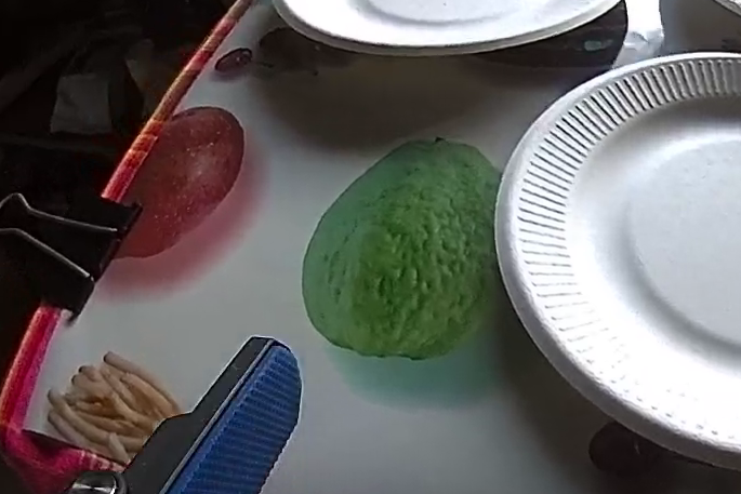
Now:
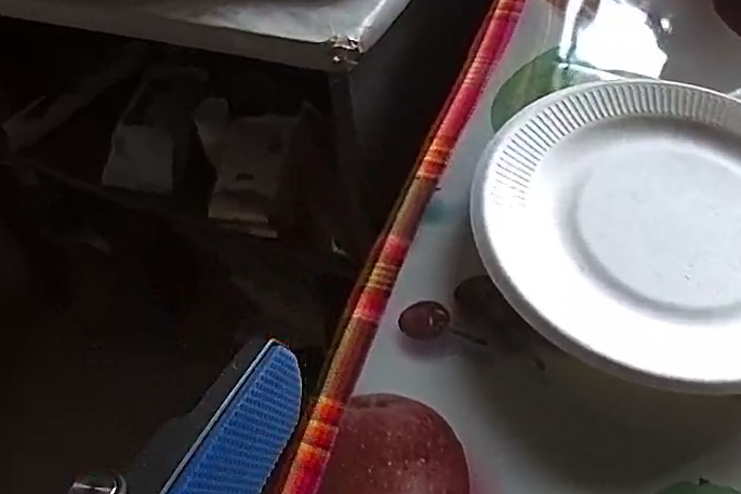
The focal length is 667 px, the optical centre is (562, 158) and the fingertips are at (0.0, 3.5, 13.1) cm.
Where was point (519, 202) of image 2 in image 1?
out of view
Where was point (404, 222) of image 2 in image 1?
[234, 11]
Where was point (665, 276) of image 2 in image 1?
[426, 4]
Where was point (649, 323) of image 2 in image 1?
[406, 31]
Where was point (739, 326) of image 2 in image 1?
[484, 26]
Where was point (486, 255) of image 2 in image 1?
[277, 0]
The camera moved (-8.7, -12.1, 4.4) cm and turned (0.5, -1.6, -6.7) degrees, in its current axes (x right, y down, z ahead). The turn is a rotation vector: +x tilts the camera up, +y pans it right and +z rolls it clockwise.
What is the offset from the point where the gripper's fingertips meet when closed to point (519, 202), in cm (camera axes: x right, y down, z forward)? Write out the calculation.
In image 1: out of view, so can't triangulate
Depth by eye ≈ 27.0 cm
Right of the camera = (x − centre x) × depth ÷ focal length = (519 − 562) × 27.0 ÷ 667 = -1.7 cm
Down from the camera = (y − centre y) × depth ÷ focal length = (202 − 158) × 27.0 ÷ 667 = 1.8 cm
From the fingertips = (right, down, depth) − fingertips = (-1.7, 1.8, 27.0) − (0.0, 3.5, 13.1) = (-1.7, -1.7, 13.9) cm
Between the fingers? no
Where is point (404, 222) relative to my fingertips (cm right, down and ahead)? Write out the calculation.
In image 1: (234, 11)
Lens distortion: too large to triangulate
Depth by eye ≈ 27.6 cm
Right of the camera ≈ -6.7 cm
Down from the camera ≈ 2.7 cm
From the fingertips = (right, down, depth) − fingertips = (-6.7, 2.7, 27.6) − (0.0, 3.5, 13.1) = (-6.7, -0.8, 14.5) cm
Between the fingers? no
